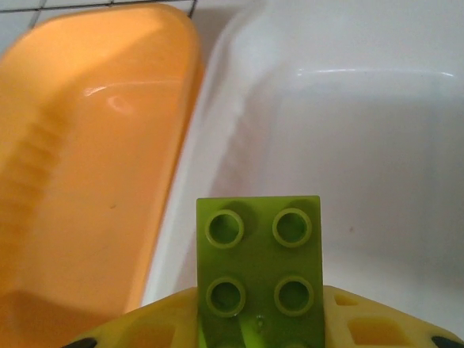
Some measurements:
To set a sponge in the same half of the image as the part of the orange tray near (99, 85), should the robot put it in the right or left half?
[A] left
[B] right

A

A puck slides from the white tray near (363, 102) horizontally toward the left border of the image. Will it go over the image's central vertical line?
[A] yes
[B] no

A

